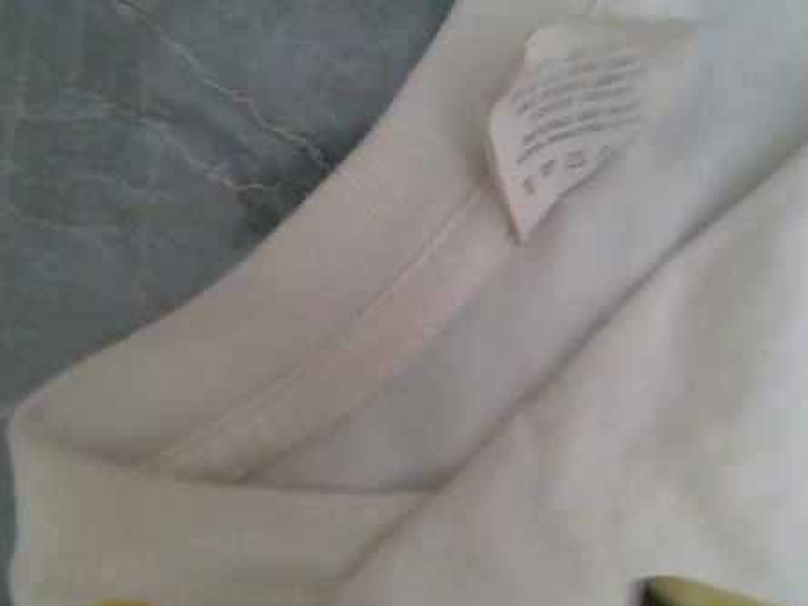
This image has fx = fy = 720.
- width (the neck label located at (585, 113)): 22 mm
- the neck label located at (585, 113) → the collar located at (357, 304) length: 47 mm
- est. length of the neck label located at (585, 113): 35 mm
